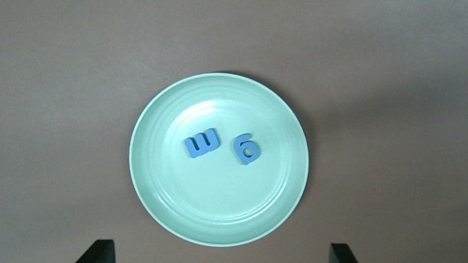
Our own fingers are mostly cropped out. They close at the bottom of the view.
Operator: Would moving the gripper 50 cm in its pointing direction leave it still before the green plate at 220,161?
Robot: No.
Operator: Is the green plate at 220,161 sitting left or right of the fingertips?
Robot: Left.
